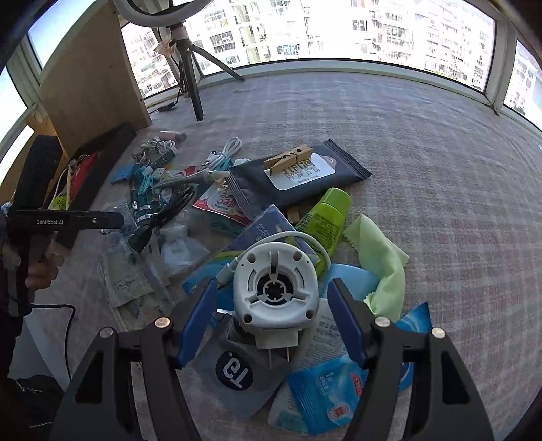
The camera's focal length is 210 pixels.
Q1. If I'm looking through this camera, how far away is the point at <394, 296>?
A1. 11.8 centimetres

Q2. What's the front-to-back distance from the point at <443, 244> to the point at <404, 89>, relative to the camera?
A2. 15.2 centimetres

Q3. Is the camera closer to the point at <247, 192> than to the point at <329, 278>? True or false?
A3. false

